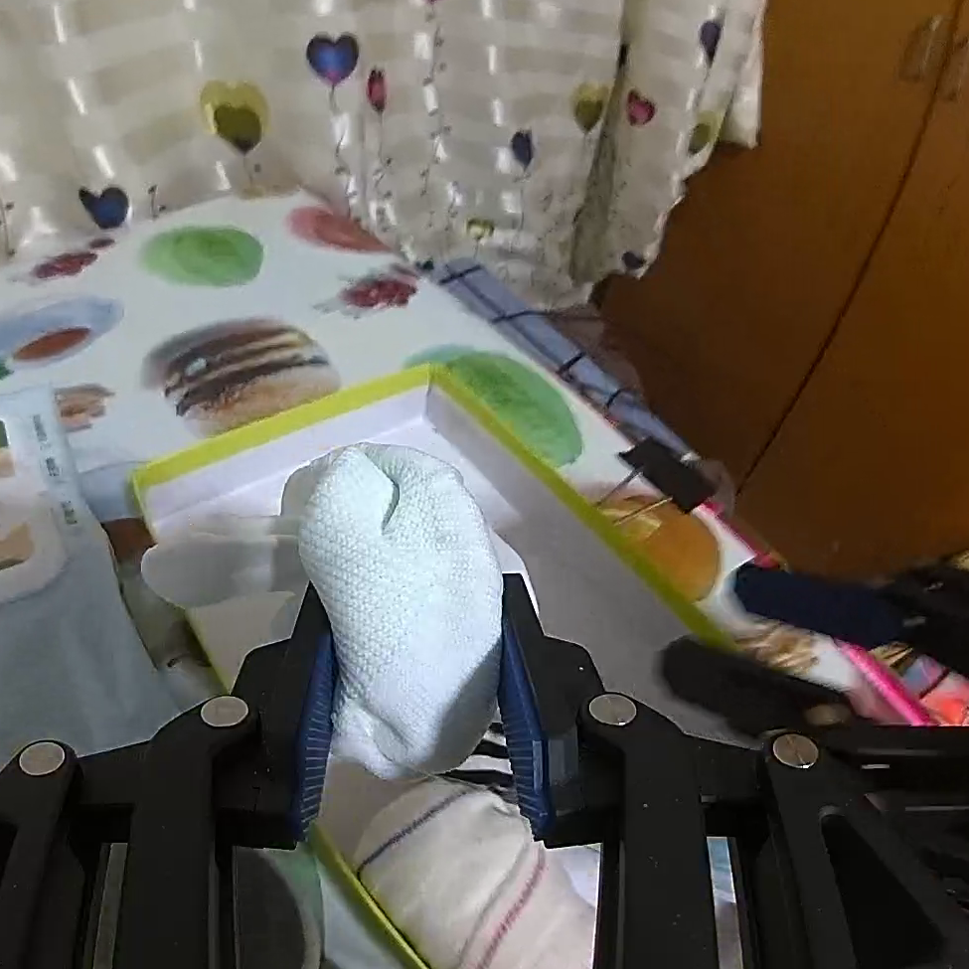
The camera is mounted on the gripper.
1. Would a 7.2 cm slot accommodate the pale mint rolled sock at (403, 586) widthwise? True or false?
True
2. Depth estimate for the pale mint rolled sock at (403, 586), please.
Around 9.9 cm
